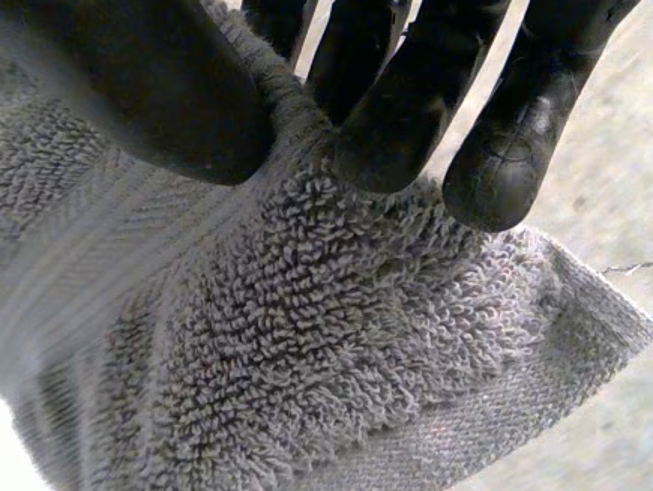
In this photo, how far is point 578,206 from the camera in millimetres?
659

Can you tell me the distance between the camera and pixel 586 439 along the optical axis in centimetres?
66.5

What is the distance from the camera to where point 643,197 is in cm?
64.2

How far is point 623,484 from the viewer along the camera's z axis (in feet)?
2.160

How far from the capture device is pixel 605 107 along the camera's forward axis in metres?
0.646

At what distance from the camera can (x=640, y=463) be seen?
0.654 metres

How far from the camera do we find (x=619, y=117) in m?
0.643

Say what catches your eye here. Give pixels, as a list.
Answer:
- towel [279, 377]

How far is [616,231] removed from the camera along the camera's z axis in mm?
651

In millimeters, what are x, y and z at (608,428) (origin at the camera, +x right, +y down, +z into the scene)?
(308, 201, 660)

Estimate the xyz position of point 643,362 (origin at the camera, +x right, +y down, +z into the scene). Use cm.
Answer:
(34.0, 12.6, 64.9)
